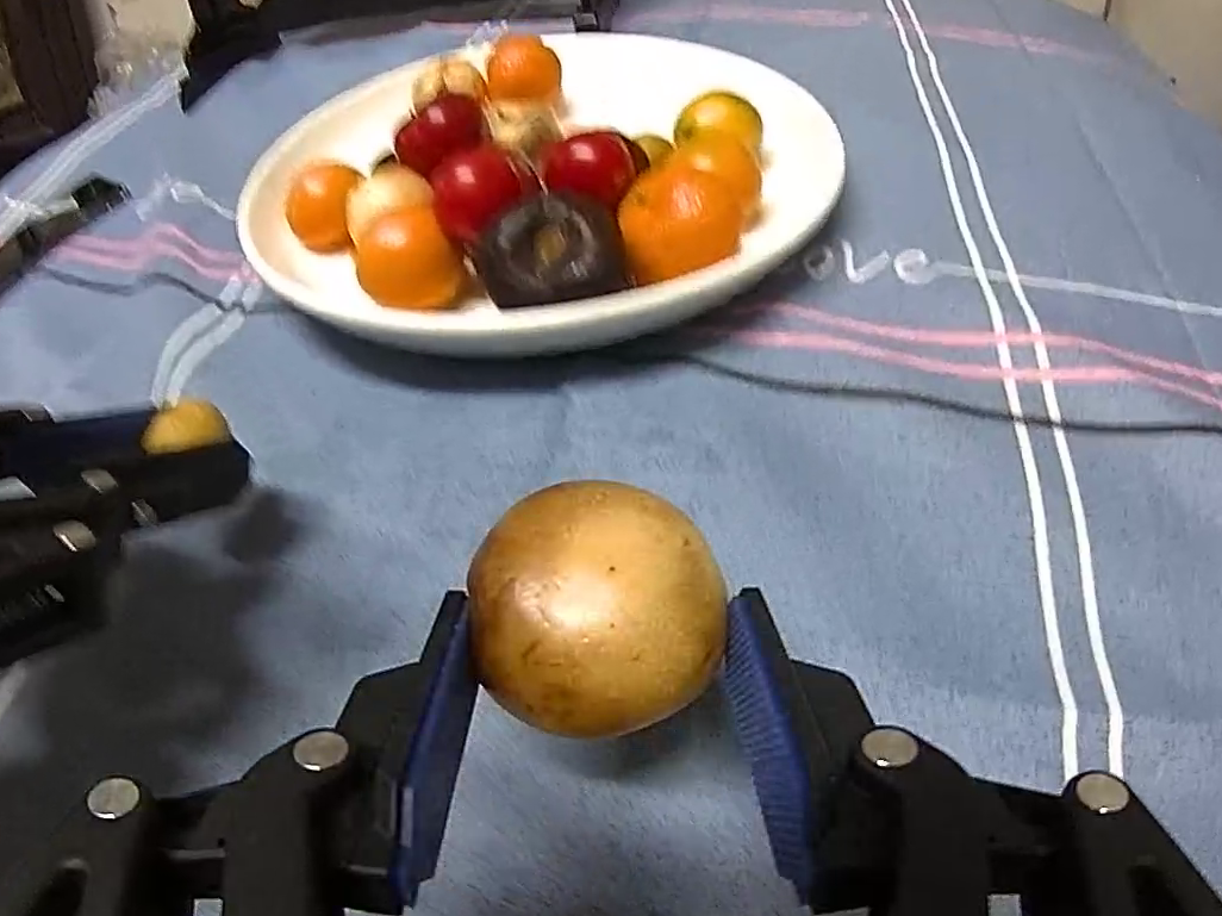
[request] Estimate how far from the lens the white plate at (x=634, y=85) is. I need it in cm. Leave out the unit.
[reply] 36.0
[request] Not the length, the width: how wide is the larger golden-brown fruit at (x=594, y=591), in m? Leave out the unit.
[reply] 0.042
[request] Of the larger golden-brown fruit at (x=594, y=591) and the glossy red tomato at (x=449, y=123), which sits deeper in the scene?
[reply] glossy red tomato
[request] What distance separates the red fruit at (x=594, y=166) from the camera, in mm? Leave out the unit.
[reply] 235
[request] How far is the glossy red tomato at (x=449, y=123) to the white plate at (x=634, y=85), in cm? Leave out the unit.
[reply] 13.6
